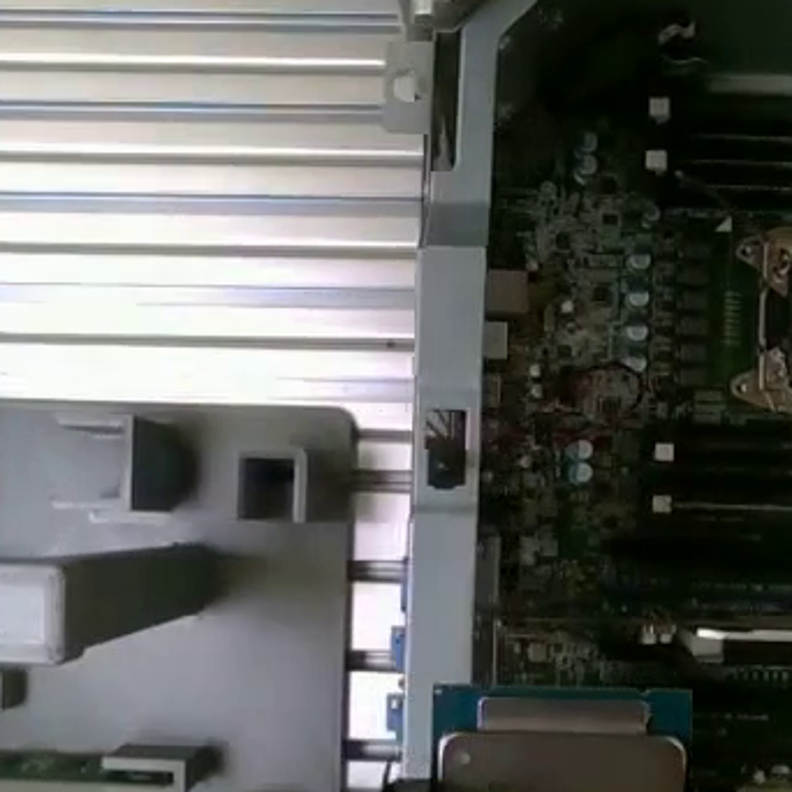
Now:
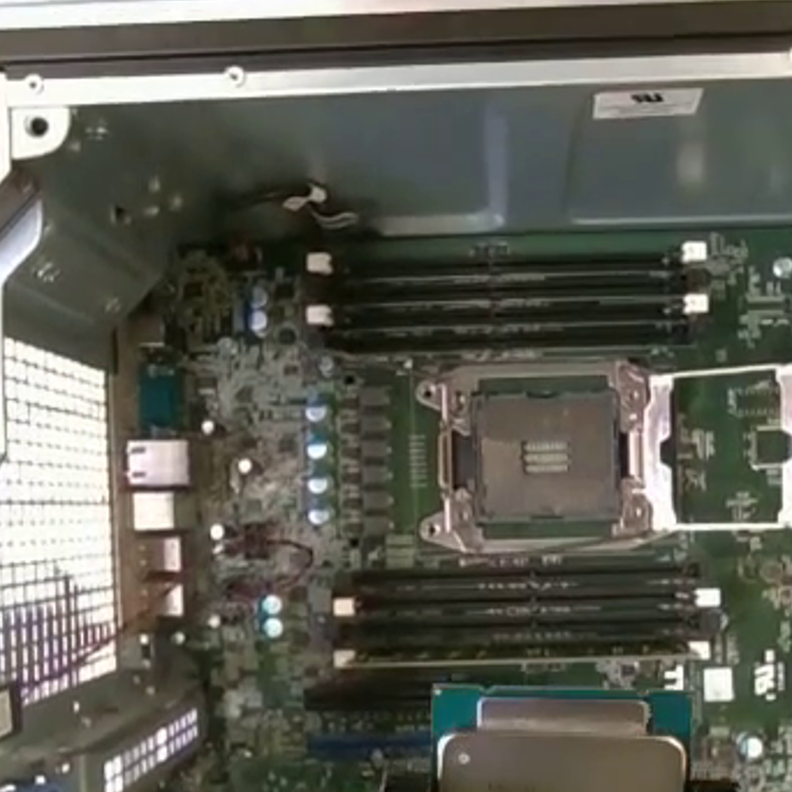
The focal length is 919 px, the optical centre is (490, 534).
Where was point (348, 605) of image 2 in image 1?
[668, 450]
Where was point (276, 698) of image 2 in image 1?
[573, 547]
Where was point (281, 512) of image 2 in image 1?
[590, 360]
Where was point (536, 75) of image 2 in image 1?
out of view
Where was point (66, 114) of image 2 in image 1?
out of view
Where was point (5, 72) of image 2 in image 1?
out of view
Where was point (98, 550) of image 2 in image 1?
hidden
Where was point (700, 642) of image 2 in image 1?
out of view
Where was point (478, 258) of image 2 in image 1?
out of view
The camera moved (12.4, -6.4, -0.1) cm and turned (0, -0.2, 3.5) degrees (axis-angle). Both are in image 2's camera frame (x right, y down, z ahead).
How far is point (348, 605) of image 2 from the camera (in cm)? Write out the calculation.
Match in image 1: (668, 450)
Lens distortion: small
Without the rotation = (668, 450) rotated by (0, 0.2, -3.5) degrees = (666, 439)
Disparity in x = 666 - 348 = 318 px
Pixels from centre = 666 - 490 = 176 px
Depth = (focal length × move right - pixels from centre × move ahead) / disparity = (919 × 12.4 - 176 × (-0.1)) / 318 = (11395.6 - (-17.6)) / 318 = 11413.2 / 318 = 35.9 cm
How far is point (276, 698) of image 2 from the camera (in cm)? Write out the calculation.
Match in image 1: (573, 547)
Lens distortion: small
Without the rotation = (573, 547) rotated by (0, 0.2, -3.5) degrees = (577, 542)
Disparity in x = 577 - 276 = 301 px
Pixels from centre = 577 - 490 = 87 px
Depth = (focal length × move right - pixels from centre × move ahead) / disparity = (919 × 12.4 - 87 × (-0.1)) / 301 = (11395.6 - (-8.7)) / 301 = 11404.3 / 301 = 37.9 cm
